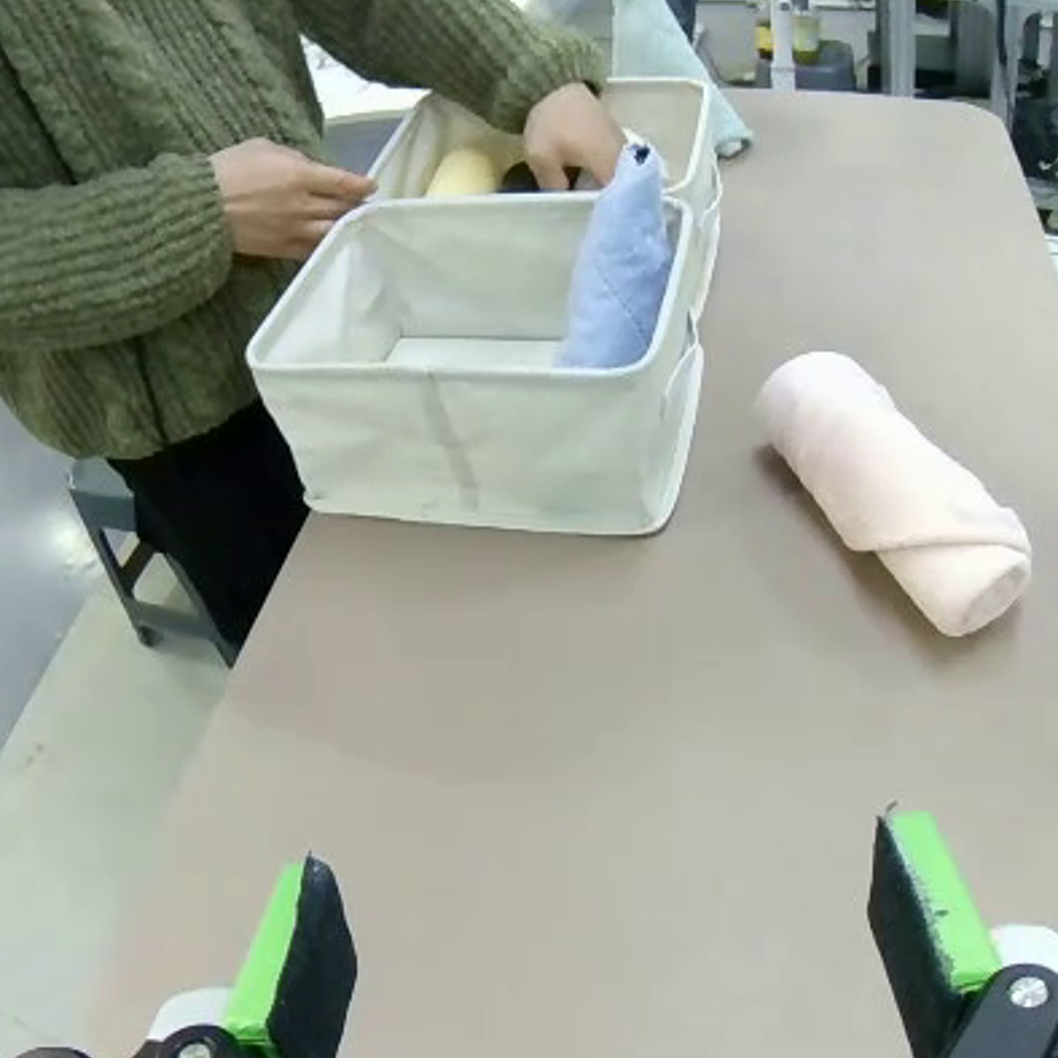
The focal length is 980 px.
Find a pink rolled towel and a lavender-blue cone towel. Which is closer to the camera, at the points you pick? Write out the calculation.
Pink rolled towel: pixel (900, 479), depth ≈ 55.3 cm
Lavender-blue cone towel: pixel (618, 264), depth ≈ 62.2 cm
Compare the depths: 55.3 < 62.2
Closer: pink rolled towel
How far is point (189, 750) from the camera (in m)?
1.669
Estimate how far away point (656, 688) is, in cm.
58.2
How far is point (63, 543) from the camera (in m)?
2.103
